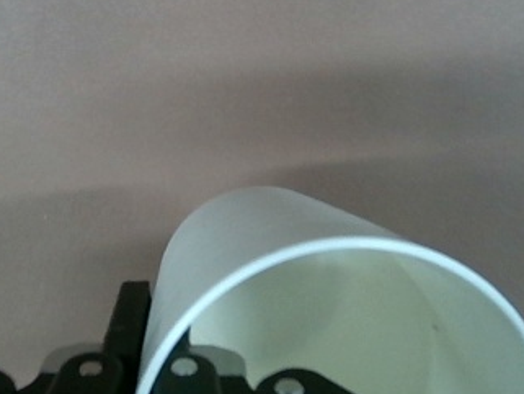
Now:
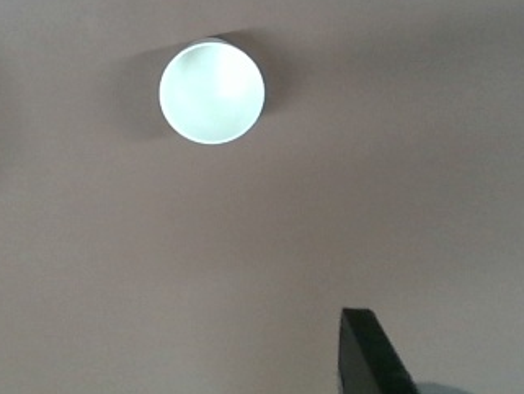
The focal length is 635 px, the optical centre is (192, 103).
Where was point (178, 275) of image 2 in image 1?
out of view
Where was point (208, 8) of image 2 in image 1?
[247, 93]
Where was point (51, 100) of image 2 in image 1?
out of view
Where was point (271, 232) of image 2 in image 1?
out of view
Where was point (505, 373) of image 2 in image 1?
out of view
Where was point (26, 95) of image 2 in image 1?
out of view
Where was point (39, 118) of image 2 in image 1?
out of view
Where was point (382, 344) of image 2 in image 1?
on the gripper
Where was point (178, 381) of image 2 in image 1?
out of view
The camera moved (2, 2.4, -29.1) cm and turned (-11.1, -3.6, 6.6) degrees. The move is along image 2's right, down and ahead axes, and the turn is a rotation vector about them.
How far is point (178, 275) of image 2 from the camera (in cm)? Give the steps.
Same point in image 1: out of view, so can't triangulate
Depth by eye ≈ 59.4 cm
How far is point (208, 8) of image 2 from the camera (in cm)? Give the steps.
Same point in image 1: (247, 93)
Lens distortion: small
Corrected for the turn = (247, 93) rotated by (11.1, 3.6, -6.6) degrees = (280, -41)
Disparity in x = 280 - 208 = 72 px
Pixels from centre = 280 - 192 = 88 px
Depth = (focal length × move right - pixels from centre × move ahead) / disparity = (635 × 2 - 88 × (-29.1)) / 72 = (1270 - (-2560.8)) / 72 = 3830.8 / 72 = 53.2 cm
